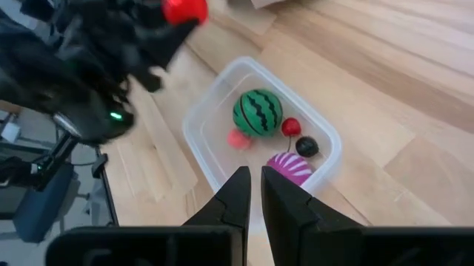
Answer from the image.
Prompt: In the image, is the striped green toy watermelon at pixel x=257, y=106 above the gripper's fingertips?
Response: yes

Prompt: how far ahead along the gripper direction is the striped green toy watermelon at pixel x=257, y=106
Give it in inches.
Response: about 6.8 inches

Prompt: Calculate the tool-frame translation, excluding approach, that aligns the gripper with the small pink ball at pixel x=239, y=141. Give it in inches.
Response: left: 0.3 inches, down: 2.6 inches

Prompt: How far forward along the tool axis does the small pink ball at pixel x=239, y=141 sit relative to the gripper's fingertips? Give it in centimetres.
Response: about 20.5 centimetres

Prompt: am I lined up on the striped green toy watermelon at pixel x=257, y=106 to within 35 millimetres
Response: yes

